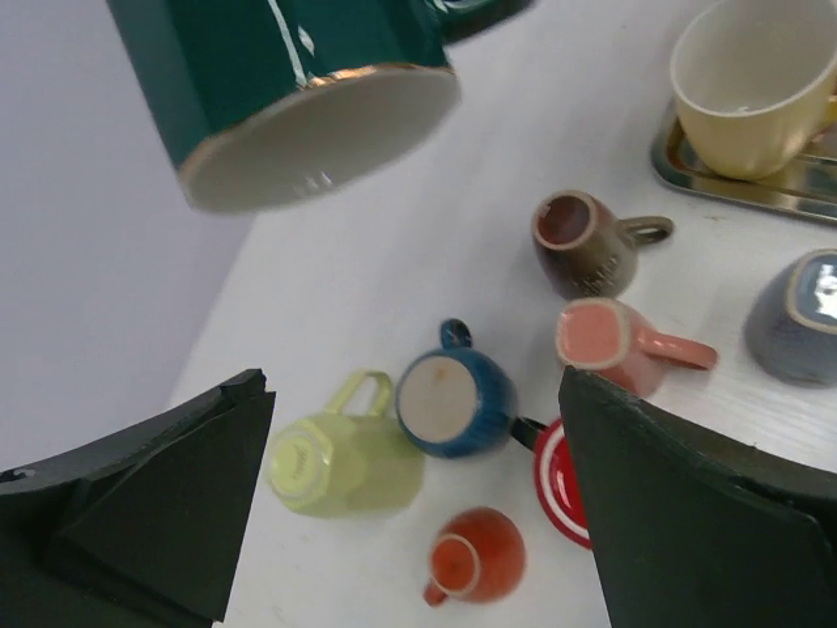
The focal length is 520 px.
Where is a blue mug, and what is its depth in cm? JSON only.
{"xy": [454, 395], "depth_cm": 35.9}
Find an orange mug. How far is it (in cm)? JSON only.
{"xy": [478, 555], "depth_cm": 33.2}
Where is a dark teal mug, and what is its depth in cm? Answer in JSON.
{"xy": [280, 98], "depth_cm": 11.7}
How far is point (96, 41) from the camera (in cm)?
43.7
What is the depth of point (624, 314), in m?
0.292
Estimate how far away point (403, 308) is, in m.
0.477
